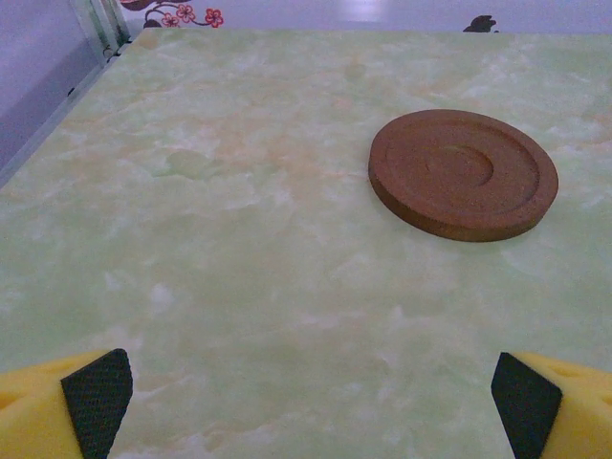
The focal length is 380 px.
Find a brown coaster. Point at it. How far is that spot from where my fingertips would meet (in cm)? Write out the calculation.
Where the fingertips would meet: pixel (310, 346), depth ~ 9.5 cm
Brown coaster: pixel (462, 176), depth ~ 22.4 cm
Ahead = object depth - fingertip depth = 22.4 - 9.5 = 12.9 cm
Right of the fingertips ~ 9.2 cm
Down from the fingertips ~ -6.1 cm
Distance = sqrt(ahead**2 + right**2 + down**2) = sqrt(12.9**2 + 9.2**2 + (-6.1)**2) = 17.0 cm
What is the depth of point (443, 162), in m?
0.232
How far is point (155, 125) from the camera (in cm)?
27.9
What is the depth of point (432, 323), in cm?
17.2
